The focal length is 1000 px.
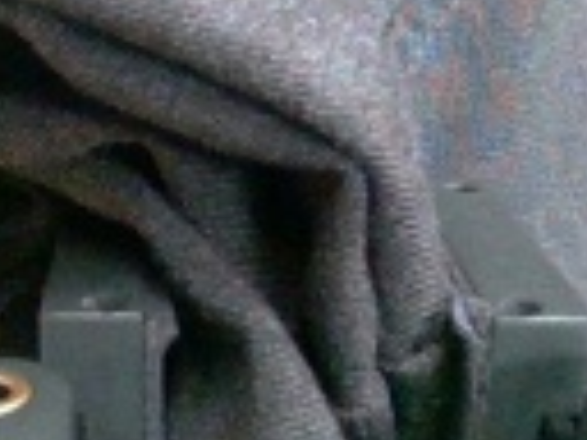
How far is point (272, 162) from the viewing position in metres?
0.081

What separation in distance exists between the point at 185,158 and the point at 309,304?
16 millimetres

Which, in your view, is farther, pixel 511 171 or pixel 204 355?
pixel 511 171

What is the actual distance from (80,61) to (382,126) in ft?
0.080

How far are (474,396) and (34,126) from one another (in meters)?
0.042

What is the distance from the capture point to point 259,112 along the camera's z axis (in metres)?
0.079

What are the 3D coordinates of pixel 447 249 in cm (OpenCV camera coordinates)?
(1.3, 0.3, 8.9)

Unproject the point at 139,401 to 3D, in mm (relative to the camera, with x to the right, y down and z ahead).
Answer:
(-12, 14, 78)

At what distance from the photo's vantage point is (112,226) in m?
0.094

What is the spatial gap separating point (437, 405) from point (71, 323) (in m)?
0.032

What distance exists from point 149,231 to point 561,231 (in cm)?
7.7

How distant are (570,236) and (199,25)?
88 mm

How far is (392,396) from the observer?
0.282 feet

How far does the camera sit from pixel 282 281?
0.088 m

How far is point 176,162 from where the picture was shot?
8.4cm

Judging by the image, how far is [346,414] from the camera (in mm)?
85

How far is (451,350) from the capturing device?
0.082 metres

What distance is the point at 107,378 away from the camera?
7.8 cm

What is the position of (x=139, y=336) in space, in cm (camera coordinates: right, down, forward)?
(-1.2, 0.9, 7.7)
